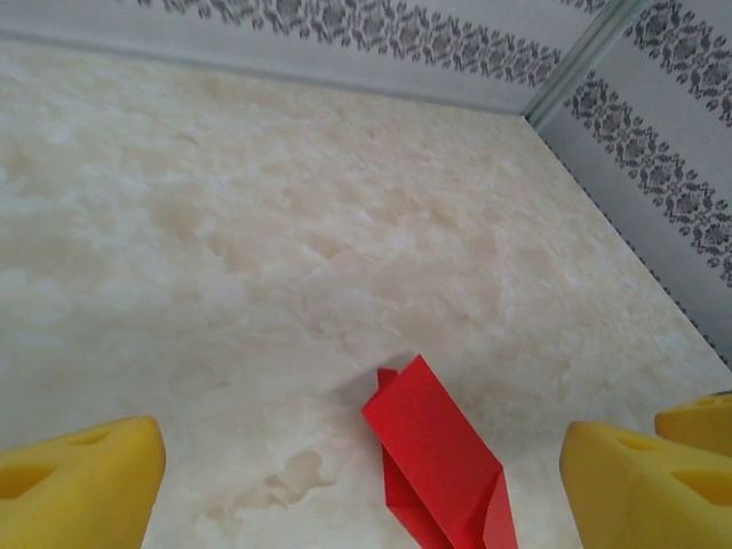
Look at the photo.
The gap between the jaw tips and the red paper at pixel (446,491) is about 232 mm.
